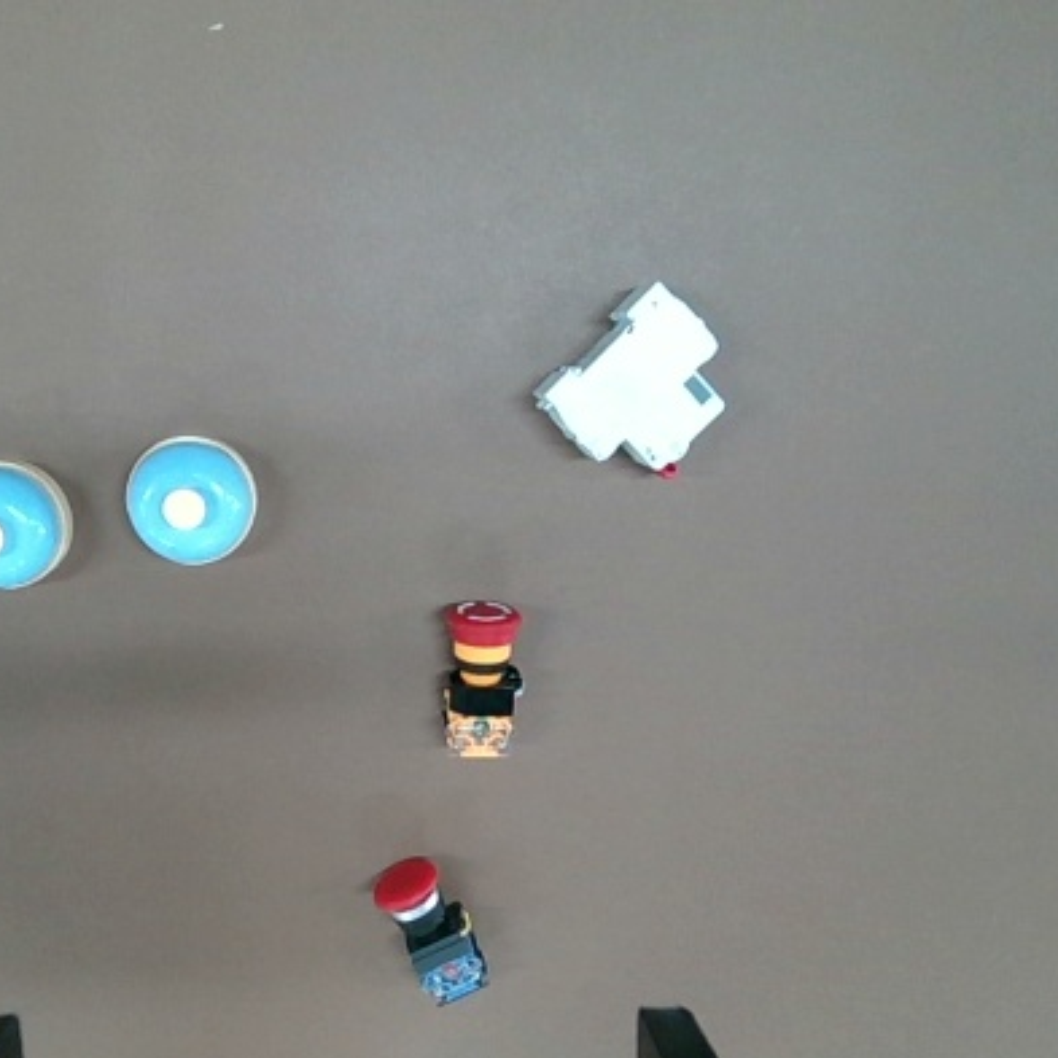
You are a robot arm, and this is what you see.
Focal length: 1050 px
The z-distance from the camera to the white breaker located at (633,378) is 48.7 cm.
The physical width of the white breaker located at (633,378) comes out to 8.0 cm.
